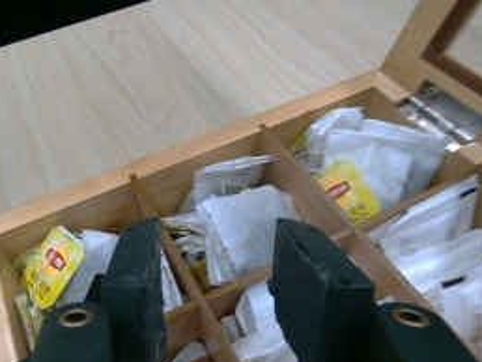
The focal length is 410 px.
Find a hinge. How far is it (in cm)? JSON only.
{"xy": [439, 114], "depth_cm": 19.7}
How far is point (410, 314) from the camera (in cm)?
6.9
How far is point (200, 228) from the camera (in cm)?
18.6
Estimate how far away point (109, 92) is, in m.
0.350
